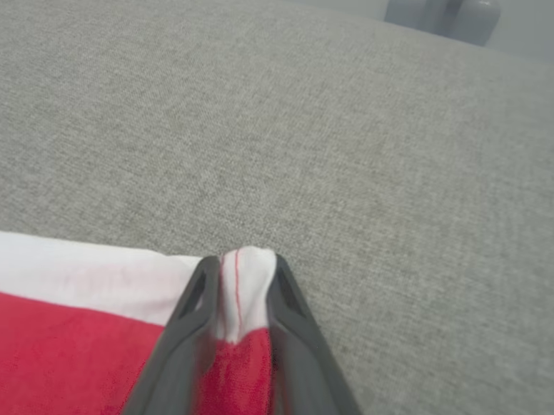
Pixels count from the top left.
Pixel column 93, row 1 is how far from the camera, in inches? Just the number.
8.1
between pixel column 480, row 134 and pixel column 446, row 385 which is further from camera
pixel column 480, row 134
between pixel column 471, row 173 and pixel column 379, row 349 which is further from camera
pixel column 471, row 173
